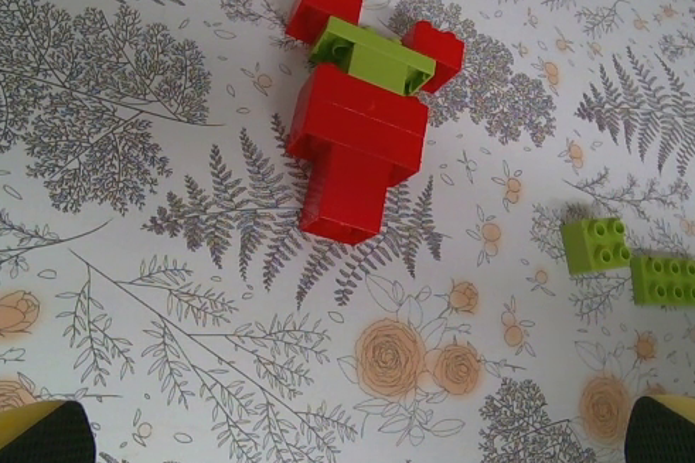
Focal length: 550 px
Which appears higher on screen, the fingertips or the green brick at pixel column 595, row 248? The green brick at pixel column 595, row 248.
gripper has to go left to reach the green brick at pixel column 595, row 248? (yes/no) No.
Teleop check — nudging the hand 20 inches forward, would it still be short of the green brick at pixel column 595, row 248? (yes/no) No.
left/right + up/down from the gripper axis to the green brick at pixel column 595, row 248 Right by 5.8 inches and down by 3.5 inches.
